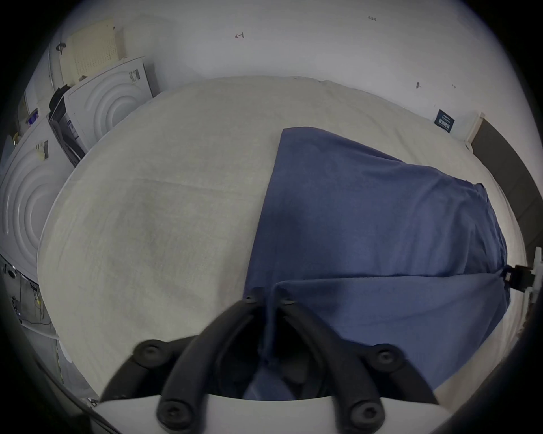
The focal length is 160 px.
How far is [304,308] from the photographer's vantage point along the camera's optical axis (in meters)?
0.09

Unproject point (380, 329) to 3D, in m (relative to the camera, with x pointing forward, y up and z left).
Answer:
(0.111, -0.111, -0.108)

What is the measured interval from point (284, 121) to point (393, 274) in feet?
0.91

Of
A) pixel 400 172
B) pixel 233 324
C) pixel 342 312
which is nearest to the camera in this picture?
pixel 233 324

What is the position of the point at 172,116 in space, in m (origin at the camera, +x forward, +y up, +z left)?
(0.301, 0.254, 0.248)

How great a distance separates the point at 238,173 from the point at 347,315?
187 millimetres

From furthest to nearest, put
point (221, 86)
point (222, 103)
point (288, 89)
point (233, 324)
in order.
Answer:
1. point (221, 86)
2. point (288, 89)
3. point (222, 103)
4. point (233, 324)

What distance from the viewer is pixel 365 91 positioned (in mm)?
549

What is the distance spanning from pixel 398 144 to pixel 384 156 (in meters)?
0.08

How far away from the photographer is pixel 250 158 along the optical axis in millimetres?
192

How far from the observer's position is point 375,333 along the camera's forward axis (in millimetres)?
109

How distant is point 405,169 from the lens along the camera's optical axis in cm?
19.9

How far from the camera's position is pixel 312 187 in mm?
188

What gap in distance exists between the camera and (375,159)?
0.687 ft

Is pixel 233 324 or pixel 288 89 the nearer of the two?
pixel 233 324

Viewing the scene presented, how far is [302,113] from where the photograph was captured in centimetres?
27.4

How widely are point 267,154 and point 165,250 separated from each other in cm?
16.0

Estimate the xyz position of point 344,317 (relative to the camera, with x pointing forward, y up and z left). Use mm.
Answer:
(120, -92, -67)

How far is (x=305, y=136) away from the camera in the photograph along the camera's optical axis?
0.23 metres

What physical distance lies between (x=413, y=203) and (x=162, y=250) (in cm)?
31.4

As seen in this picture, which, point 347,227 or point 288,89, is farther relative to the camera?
point 288,89

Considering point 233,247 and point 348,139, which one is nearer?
point 233,247

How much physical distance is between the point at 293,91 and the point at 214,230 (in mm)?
461
